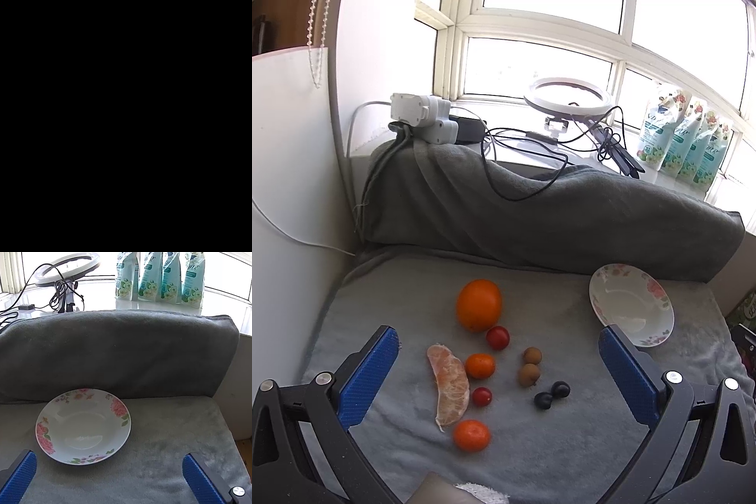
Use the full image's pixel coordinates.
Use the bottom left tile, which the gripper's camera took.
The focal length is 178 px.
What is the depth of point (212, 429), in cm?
32.6
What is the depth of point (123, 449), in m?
0.312
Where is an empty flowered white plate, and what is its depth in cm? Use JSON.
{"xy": [83, 405], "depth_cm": 37.5}
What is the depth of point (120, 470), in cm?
28.2
